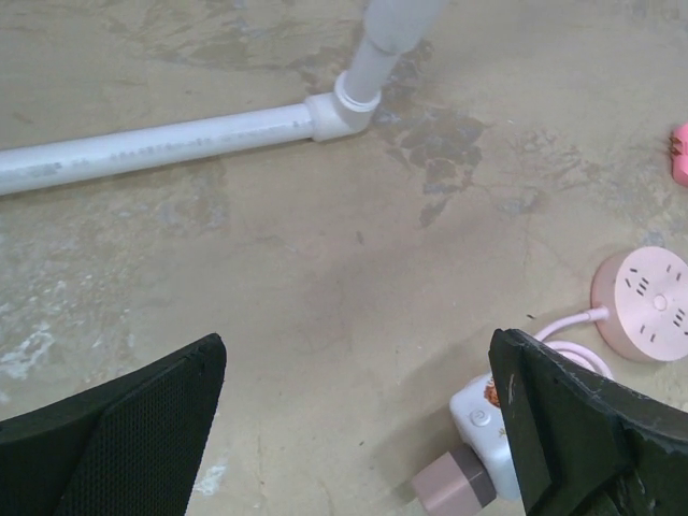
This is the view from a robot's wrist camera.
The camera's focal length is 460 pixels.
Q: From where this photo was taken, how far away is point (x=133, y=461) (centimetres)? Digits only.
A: 9.1
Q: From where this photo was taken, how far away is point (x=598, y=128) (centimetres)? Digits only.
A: 43.2
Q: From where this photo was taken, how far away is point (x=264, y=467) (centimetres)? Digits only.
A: 31.0
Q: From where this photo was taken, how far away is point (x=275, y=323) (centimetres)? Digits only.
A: 33.1
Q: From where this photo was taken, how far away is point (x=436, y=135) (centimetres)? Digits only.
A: 39.1
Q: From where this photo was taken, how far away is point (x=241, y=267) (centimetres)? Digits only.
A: 33.4
